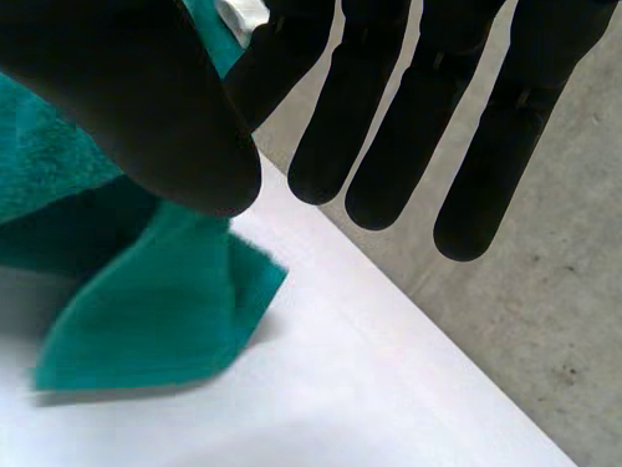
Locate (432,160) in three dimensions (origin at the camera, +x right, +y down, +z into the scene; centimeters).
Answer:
(16.8, -10.1, 68.1)

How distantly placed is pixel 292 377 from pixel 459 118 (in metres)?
0.429

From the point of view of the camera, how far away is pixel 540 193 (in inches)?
23.19

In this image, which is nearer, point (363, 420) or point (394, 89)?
point (363, 420)

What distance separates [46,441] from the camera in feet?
0.835

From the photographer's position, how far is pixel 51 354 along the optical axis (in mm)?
276

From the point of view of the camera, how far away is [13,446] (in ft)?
0.800

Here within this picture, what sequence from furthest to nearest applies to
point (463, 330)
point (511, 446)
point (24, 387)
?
point (463, 330) > point (511, 446) > point (24, 387)

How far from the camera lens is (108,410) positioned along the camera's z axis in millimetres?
289

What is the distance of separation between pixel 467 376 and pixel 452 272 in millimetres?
140

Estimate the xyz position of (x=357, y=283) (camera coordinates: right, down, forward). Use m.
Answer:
(0.061, 0.065, 0.636)

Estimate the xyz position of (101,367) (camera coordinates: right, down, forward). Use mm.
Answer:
(-129, 83, 299)

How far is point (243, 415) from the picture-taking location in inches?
13.43

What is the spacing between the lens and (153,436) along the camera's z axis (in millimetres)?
290

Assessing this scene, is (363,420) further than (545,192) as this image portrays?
No

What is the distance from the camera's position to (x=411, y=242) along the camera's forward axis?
27.45 inches

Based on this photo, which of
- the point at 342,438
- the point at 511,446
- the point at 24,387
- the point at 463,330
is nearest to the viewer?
the point at 24,387

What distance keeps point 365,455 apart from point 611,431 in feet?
1.079

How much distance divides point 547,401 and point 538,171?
0.900 feet

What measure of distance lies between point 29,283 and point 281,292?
0.788ft

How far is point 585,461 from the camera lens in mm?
541

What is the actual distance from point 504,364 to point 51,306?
51.2 cm

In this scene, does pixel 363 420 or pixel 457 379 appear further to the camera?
pixel 457 379
